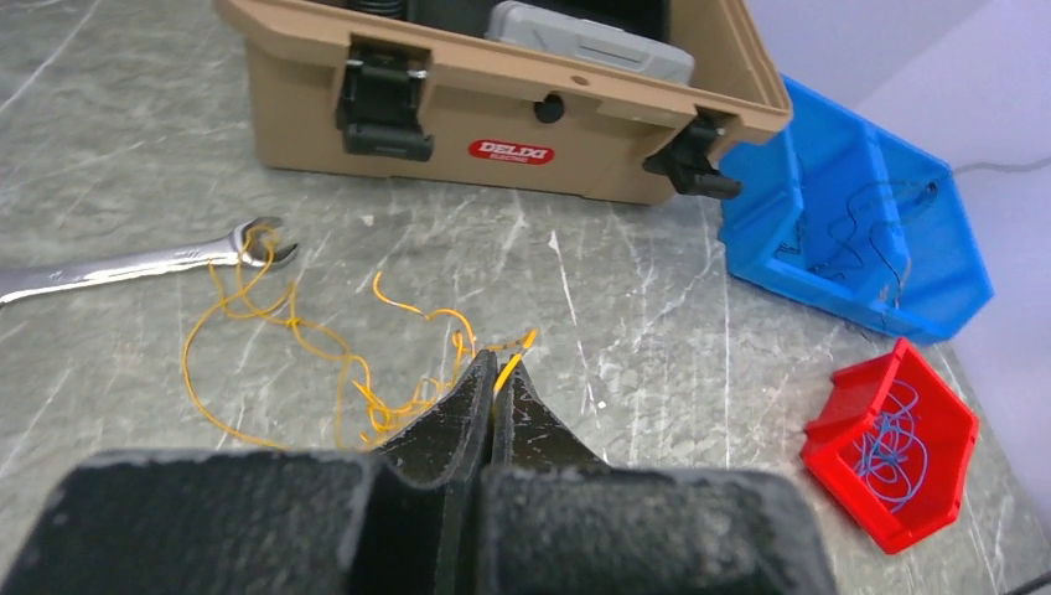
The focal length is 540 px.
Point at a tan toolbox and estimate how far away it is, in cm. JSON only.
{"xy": [392, 98], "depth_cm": 34.7}
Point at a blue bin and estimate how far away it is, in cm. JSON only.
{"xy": [844, 234], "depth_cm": 63.3}
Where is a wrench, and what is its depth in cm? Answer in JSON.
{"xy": [27, 282], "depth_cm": 33.7}
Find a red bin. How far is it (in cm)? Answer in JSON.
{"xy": [891, 434], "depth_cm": 57.9}
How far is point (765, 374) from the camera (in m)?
0.570
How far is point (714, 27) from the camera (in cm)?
52.7
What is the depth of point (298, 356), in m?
0.390
